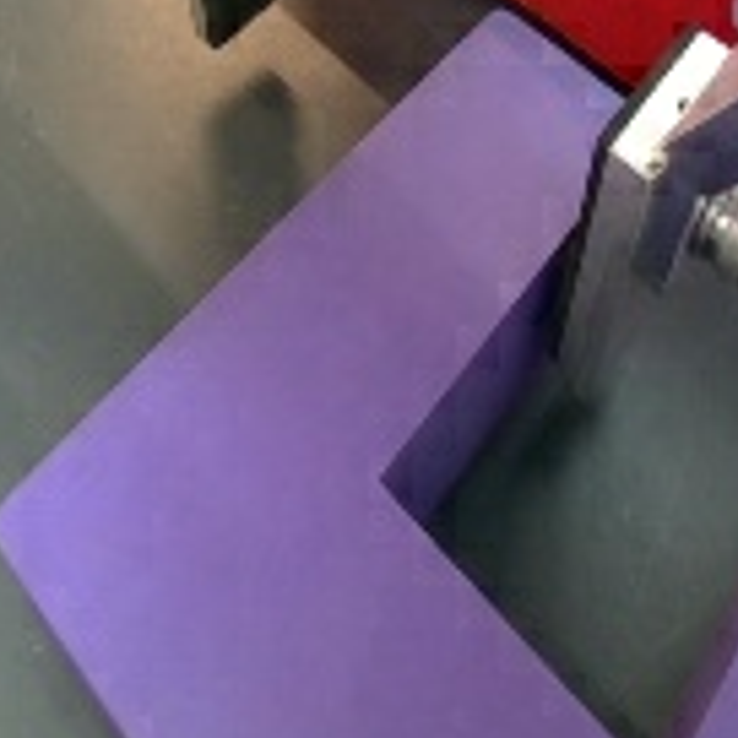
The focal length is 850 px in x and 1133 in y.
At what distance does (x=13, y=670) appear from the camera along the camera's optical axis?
0.393 ft

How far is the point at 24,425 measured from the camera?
0.136 m

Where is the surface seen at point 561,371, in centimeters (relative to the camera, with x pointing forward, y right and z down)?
(13.4, 3.0, 0.0)

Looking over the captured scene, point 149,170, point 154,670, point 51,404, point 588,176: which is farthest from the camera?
point 149,170

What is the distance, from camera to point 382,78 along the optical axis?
6.90 inches

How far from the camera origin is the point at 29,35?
17.5 cm

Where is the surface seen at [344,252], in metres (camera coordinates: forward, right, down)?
(0.117, -0.003, -0.012)

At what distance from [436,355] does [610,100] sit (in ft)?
0.156

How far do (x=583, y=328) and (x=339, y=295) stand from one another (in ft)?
0.124

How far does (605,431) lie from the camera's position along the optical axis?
0.465 ft

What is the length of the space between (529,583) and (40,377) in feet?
0.272

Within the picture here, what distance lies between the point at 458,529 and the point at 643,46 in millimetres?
84

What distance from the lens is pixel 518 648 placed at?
9.4cm

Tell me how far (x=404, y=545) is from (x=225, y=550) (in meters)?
0.021

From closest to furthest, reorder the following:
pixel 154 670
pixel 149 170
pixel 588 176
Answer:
pixel 154 670, pixel 588 176, pixel 149 170

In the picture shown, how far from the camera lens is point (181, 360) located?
0.108 m

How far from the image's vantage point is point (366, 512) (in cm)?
10.0

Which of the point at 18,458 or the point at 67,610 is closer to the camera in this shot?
the point at 67,610

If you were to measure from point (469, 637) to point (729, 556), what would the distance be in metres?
0.060

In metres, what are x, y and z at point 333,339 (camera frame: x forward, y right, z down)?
(0.110, -0.005, -0.003)

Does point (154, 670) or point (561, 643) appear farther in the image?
point (561, 643)

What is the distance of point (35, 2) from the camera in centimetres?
18.0

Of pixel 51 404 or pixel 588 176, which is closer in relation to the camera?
pixel 588 176
